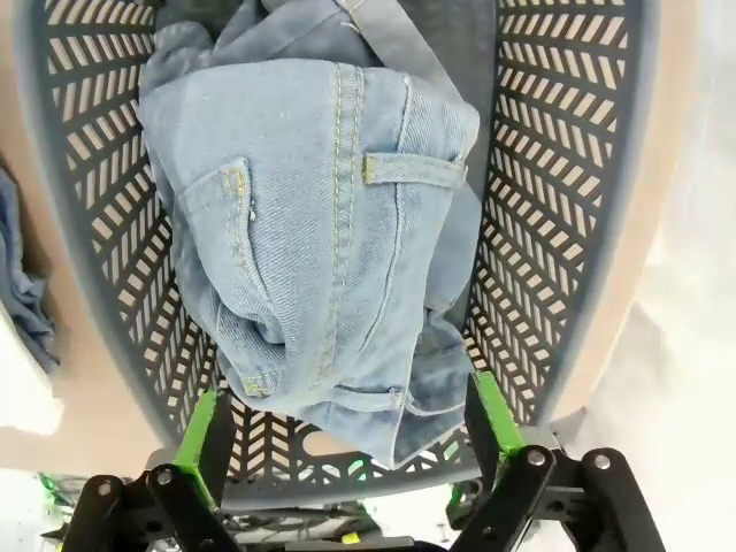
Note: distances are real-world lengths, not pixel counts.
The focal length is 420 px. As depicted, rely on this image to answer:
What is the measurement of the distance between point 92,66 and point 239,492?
25.5cm

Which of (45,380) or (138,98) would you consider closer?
(138,98)

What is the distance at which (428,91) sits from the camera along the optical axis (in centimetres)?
16.0

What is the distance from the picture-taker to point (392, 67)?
6.98 inches

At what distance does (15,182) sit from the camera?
0.210 m

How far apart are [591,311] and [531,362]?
2.63 inches

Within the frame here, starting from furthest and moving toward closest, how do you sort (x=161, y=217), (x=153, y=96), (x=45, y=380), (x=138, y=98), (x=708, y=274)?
(x=708, y=274)
(x=45, y=380)
(x=161, y=217)
(x=138, y=98)
(x=153, y=96)

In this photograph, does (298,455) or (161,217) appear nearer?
(161,217)

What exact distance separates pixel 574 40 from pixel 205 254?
0.607 feet

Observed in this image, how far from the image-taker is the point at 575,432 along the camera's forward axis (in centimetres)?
148.4

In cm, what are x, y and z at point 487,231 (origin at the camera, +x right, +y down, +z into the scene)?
(8.3, -3.8, 28.5)

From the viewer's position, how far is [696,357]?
113.7 centimetres

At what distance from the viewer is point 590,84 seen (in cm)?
15.2

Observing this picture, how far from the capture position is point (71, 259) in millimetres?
126

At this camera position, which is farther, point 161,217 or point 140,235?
point 161,217

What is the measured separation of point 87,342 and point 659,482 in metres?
1.877

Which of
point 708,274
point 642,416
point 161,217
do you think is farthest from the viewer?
point 642,416

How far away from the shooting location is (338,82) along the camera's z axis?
136 millimetres

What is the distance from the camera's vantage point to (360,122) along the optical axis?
0.145 metres

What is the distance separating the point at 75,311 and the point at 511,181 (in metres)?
0.334

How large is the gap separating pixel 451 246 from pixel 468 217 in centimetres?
2.3

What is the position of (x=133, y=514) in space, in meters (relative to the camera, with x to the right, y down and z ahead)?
(-0.058, 0.056, 0.081)

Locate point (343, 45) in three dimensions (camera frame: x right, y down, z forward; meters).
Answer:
(-0.011, -0.109, 0.169)
